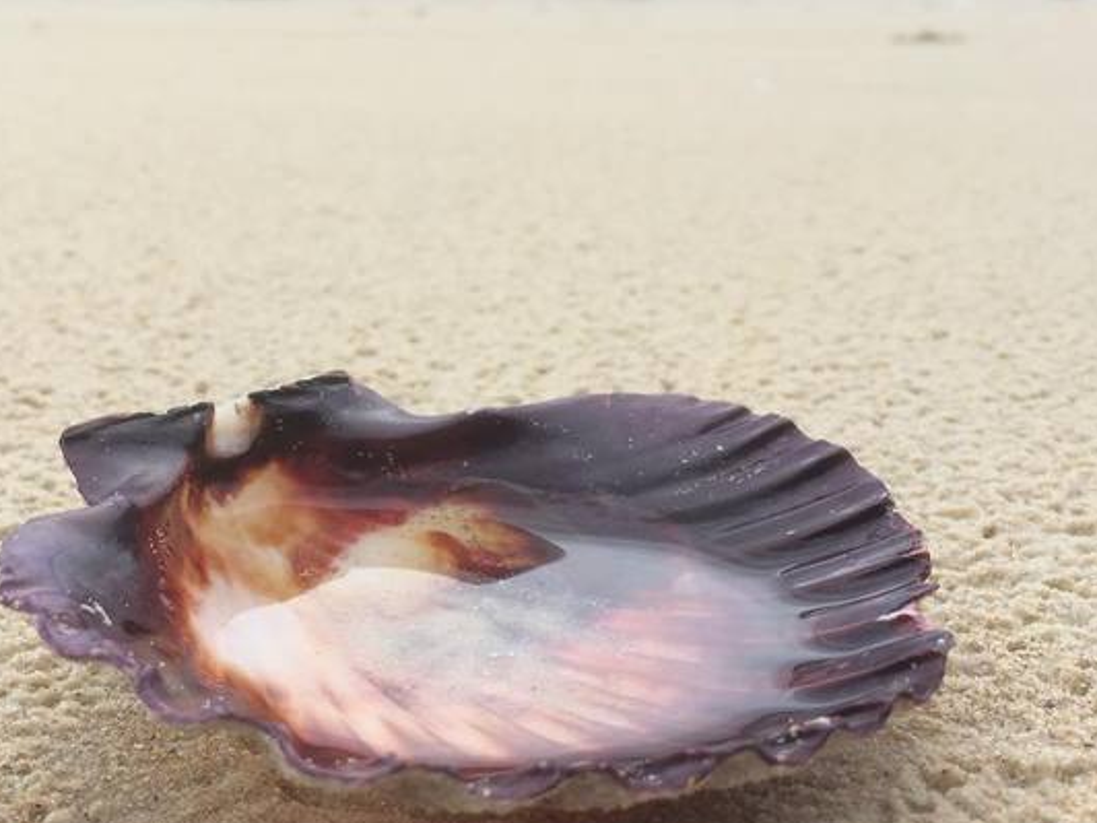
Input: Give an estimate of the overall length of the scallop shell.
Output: It measures roughly 78 mm.
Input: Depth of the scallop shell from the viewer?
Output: 191 mm, roughly.
